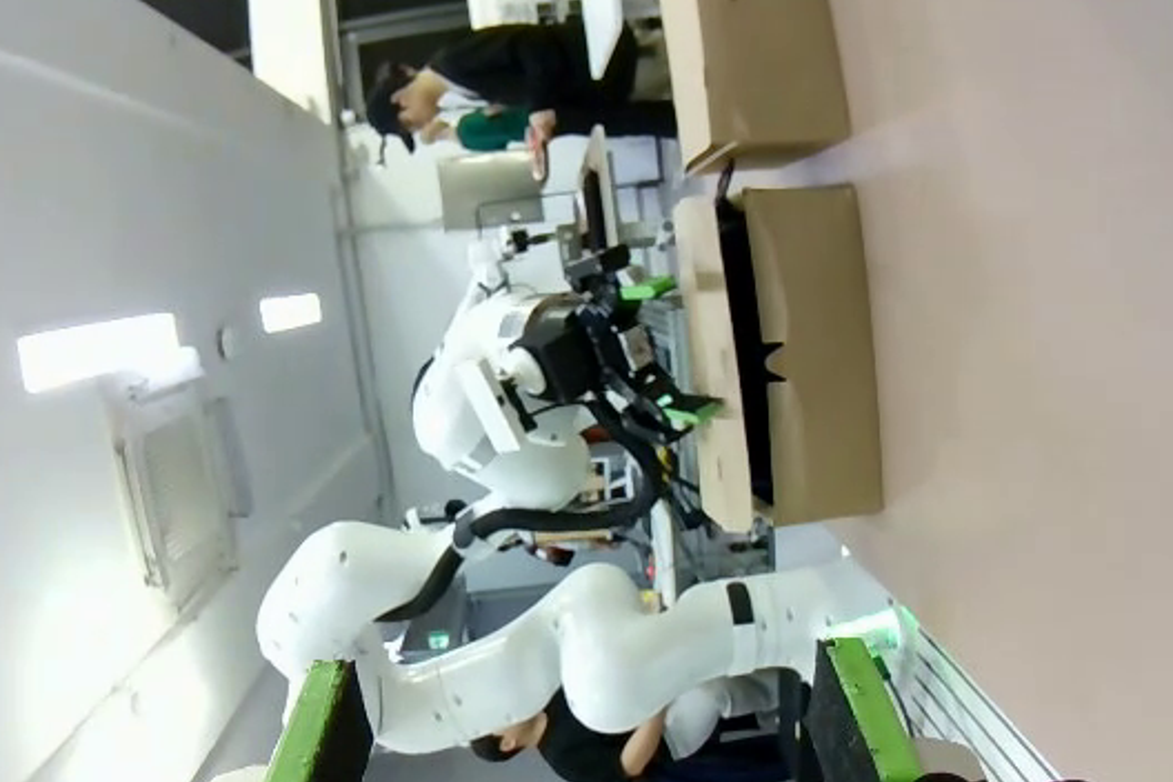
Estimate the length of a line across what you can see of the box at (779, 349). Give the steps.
Actual span ≈ 23.7 cm
Endpoints: (764, 191), (796, 523)
Span in pixels = √((796 - 764)² + (523 - 191)²) = 334 px
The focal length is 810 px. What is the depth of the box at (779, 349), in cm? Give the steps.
Depth = focal length · actual span / span in pixels = 810 · 23.7 / 334 = 57.5 cm
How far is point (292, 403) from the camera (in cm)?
428.9
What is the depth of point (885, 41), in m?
0.426
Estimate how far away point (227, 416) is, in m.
3.426
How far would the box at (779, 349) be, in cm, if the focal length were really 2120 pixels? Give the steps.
Depth = focal length · actual span / span in pixels = 2120 · 23.7 / 334 = 150.4 cm
